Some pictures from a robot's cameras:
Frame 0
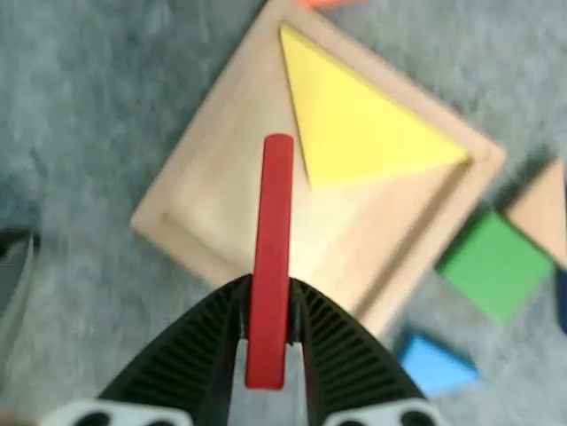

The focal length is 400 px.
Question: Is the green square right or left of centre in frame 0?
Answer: right

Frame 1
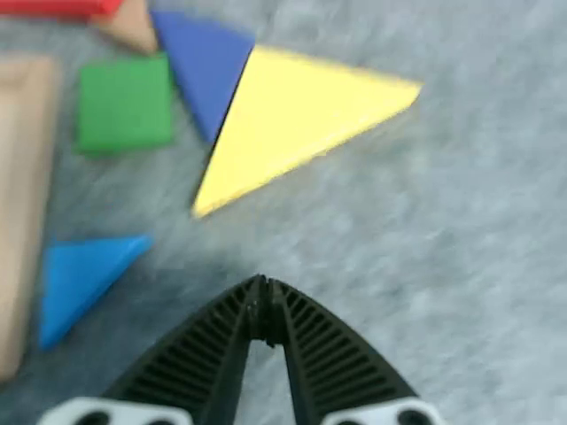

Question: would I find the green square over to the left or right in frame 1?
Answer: left

